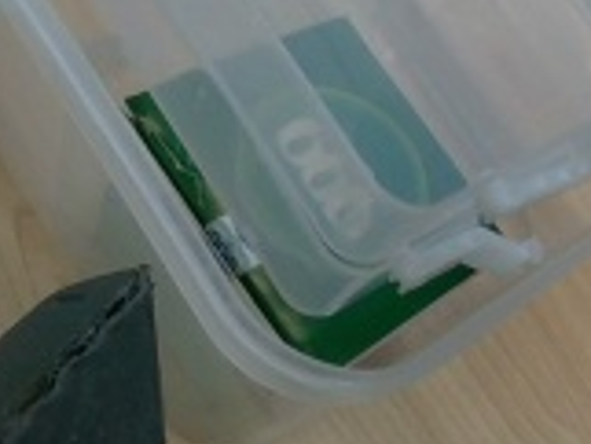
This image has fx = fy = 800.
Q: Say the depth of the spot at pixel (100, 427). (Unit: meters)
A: It's 0.083 m away.
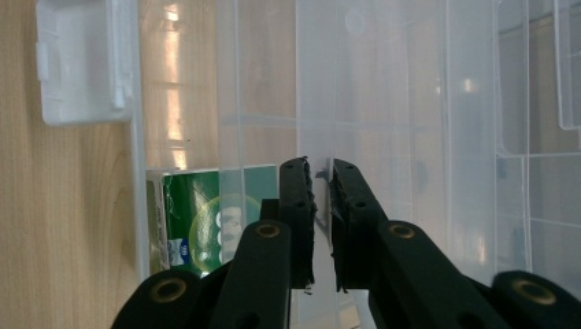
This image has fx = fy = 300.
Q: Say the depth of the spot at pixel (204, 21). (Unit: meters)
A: It's 0.263 m away.
